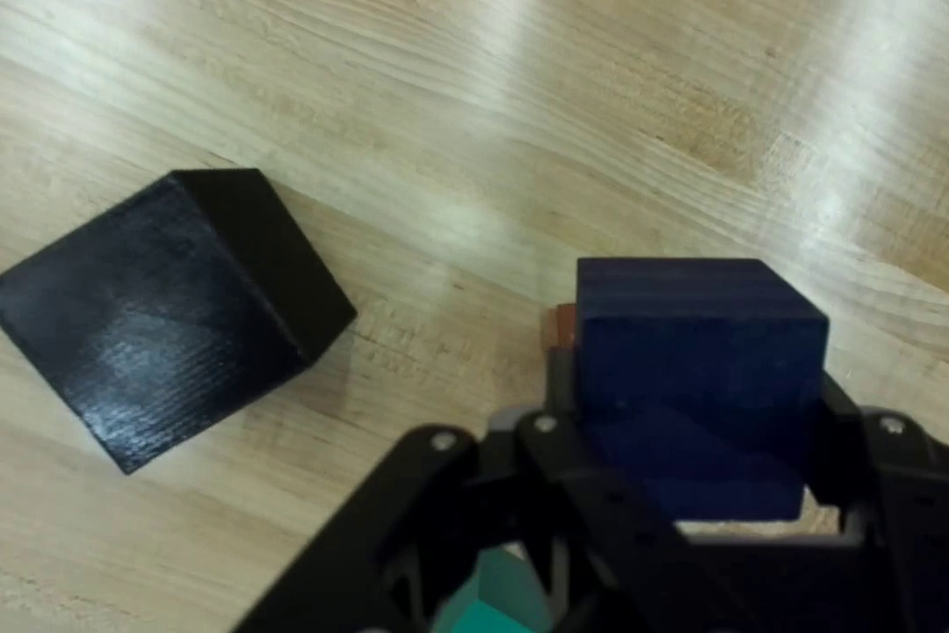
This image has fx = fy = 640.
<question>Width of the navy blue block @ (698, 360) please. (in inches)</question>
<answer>~2.1 in.</answer>
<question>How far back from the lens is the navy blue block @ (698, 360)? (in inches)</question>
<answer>~5.2 in.</answer>
